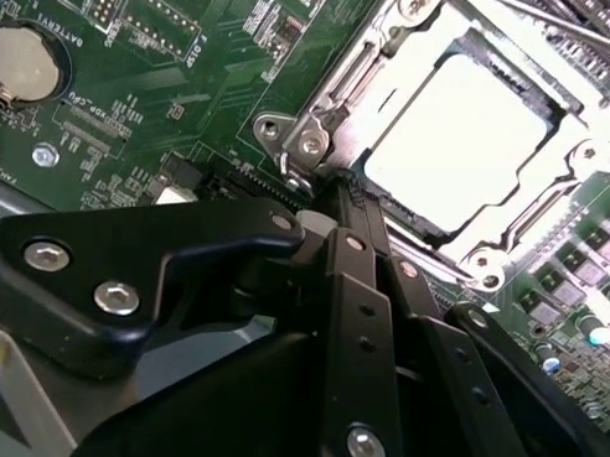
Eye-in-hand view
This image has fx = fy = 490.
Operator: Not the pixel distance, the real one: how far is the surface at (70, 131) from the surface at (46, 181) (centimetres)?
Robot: 2.0 cm.
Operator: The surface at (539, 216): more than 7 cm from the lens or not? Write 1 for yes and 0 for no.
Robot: 1
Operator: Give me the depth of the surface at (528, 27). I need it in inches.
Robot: 5.4 in.
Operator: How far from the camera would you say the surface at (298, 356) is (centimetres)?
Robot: 8.7 cm.
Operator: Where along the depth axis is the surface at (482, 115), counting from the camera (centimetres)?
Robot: 14.1 cm.
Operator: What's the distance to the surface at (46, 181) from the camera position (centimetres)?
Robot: 15.8 cm.
